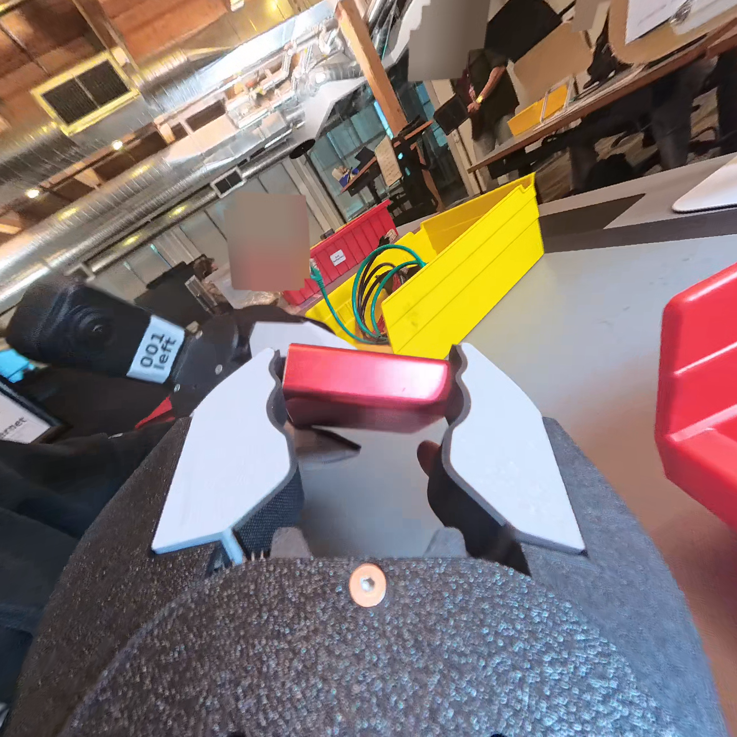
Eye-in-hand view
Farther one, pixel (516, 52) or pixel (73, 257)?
Pixel (73, 257), I'd say.
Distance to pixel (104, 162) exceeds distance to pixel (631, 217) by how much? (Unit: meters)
The gap is 3.77 metres.
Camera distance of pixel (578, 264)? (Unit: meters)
Roughly 0.36 metres from the viewpoint.
